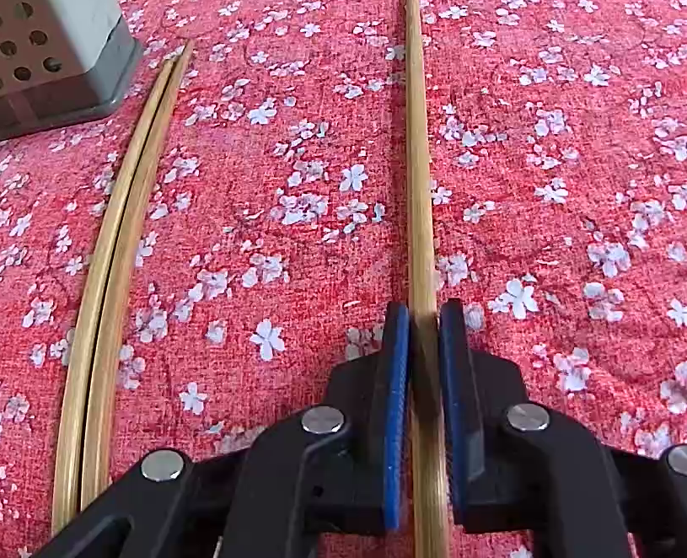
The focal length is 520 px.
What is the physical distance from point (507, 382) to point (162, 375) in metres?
0.091

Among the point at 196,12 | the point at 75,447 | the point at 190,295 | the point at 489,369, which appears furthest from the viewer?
the point at 196,12

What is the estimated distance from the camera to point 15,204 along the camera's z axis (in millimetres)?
181

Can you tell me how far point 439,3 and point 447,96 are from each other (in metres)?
0.069

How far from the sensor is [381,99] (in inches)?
7.05

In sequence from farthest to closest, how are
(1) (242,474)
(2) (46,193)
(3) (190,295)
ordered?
(2) (46,193) > (3) (190,295) > (1) (242,474)

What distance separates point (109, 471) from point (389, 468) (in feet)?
0.283

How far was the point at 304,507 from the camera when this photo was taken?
69 millimetres

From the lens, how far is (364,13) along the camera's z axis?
214 mm

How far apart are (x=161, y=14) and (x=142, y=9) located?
1.9cm

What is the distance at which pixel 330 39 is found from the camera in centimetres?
20.5

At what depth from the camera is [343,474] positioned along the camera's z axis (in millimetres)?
77

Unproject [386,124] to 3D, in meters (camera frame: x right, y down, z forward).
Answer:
(0.014, -0.053, 0.172)

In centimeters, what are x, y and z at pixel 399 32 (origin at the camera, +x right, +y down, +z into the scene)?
(2.2, -10.3, 20.1)

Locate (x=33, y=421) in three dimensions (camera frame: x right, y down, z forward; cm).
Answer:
(-9.4, 4.6, 13.3)

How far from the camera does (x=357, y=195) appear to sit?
158 millimetres

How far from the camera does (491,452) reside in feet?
0.257

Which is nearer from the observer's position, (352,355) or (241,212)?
(352,355)

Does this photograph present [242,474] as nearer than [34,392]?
Yes

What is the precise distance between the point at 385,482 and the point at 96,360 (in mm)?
97

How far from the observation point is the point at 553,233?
13.7cm

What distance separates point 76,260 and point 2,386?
51 millimetres

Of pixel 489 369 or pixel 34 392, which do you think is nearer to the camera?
pixel 489 369
